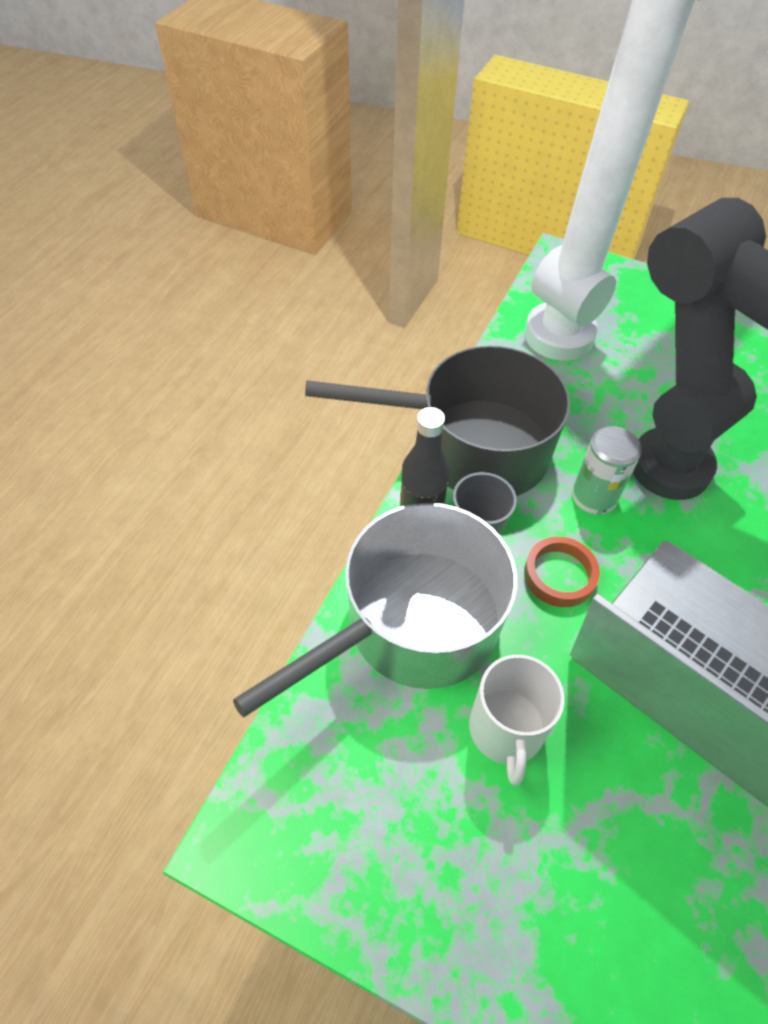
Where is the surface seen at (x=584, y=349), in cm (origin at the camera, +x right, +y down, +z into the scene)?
(33.2, -26.9, 121.8)

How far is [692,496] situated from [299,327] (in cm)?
149.4

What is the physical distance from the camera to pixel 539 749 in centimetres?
86.1

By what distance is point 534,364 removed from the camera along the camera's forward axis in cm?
107.8

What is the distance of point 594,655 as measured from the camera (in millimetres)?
856

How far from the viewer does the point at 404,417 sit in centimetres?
206.1

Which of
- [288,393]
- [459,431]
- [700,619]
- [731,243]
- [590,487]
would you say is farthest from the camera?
[288,393]

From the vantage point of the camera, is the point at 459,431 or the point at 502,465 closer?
the point at 502,465

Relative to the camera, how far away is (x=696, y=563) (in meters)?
1.00

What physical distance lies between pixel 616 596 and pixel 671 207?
2199mm

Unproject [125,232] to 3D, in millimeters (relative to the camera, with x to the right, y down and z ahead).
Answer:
(-884, -955, 2518)

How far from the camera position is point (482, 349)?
108.3cm

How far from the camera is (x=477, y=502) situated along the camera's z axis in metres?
1.02

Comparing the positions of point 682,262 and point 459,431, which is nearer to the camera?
point 682,262

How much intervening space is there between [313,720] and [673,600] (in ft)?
1.60

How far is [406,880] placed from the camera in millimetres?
780

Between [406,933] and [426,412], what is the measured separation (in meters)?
0.55

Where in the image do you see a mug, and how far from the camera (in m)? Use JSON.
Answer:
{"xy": [517, 707], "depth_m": 0.886}
